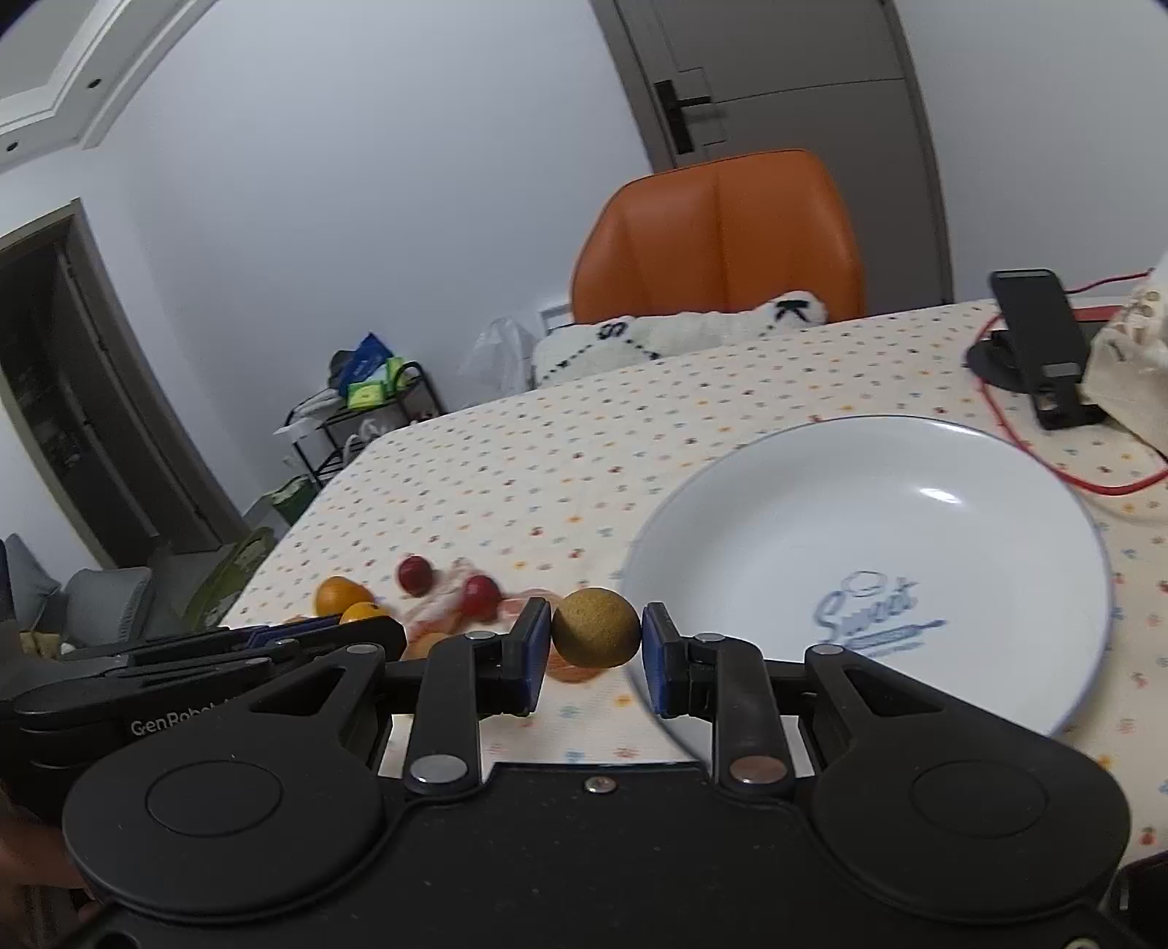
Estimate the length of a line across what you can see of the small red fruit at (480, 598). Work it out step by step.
Physical span ≈ 2.5 cm
Opposite edges: (475, 619), (487, 576)
Span in the image = √((487 − 475)² + (619 − 576)²) = 45 px
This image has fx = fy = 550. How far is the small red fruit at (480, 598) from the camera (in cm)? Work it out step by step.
Depth = focal length × physical span ÷ span in the image = 550 × 2.5 ÷ 45 = 30.6 cm
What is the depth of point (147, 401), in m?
1.978
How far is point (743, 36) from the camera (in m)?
1.132
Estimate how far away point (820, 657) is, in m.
0.089
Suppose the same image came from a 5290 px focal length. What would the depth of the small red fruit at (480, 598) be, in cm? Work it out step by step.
Depth = focal length × physical span ÷ span in the image = 5290 × 2.5 ÷ 45 = 293.9 cm
